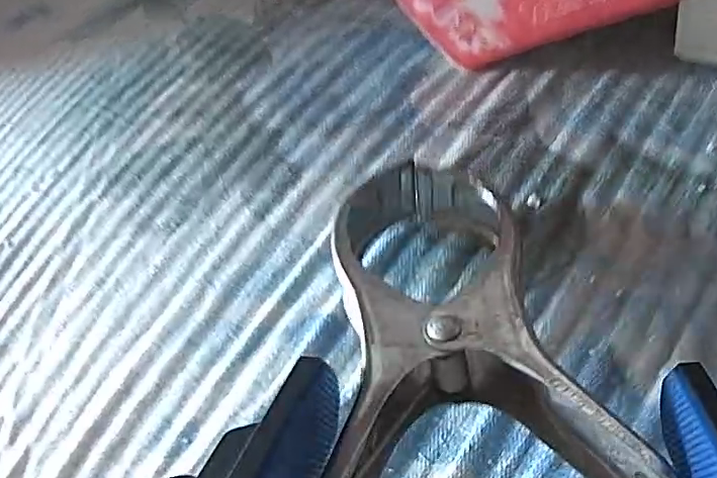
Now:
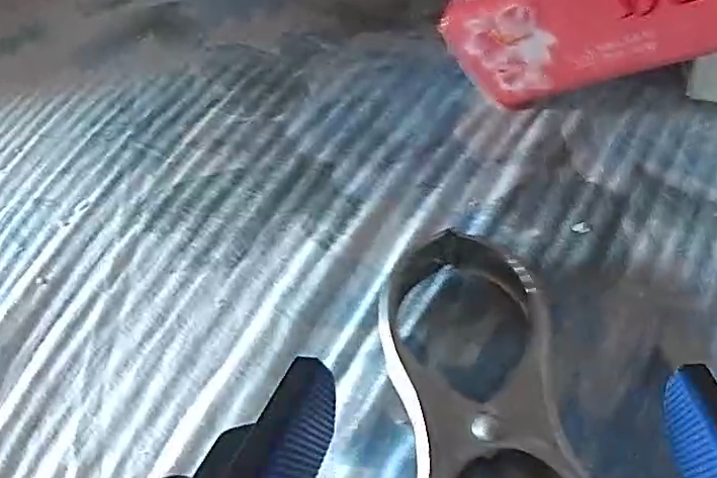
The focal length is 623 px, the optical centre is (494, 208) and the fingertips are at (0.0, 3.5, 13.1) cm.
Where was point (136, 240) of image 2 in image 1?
[91, 205]
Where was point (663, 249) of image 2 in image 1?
[630, 227]
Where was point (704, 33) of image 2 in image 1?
out of view
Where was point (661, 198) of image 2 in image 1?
[634, 170]
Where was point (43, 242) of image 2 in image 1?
[15, 207]
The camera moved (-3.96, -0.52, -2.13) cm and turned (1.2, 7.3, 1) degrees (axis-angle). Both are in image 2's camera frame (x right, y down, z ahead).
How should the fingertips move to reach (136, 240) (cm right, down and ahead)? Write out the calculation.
In image 1: (91, 205)
Lens distortion: too large to triangulate
Depth by eye ≈ 18.2 cm
Right of the camera ≈ -11.9 cm
Down from the camera ≈ 1.0 cm
Offset = (right, down, depth) - fingertips = (-11.9, 1.0, 18.2) - (0.0, 3.5, 13.1) = (-11.9, -2.5, 5.1) cm
Would closing now pinch that exact spot? no
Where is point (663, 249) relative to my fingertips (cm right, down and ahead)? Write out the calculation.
In image 1: (630, 227)
Lens distortion: small
Corrected for the turn = (630, 227) rotated by (-1.2, -7.3, -1) degrees = (549, 238)
Parallax in x = 549 - 663 = -114 px
Pixels from centre = 549 - 494 = 55 px
Depth = (focal length · move right - pixels from centre · move ahead) / parallax = (623 · (-3.96) - 55 · (-2.13)) / (-114) = (-2467.08 - (-117.15)) / (-114) = -2349.93 / (-114) = 20.6 cm
Right of the camera ≈ 5.8 cm
Down from the camera ≈ 1.4 cm
Offset = (right, down, depth) - fingertips = (5.8, 1.4, 20.6) - (0.0, 3.5, 13.1) = (5.8, -2.1, 7.5) cm
Would closing now pinch that exact spot? no
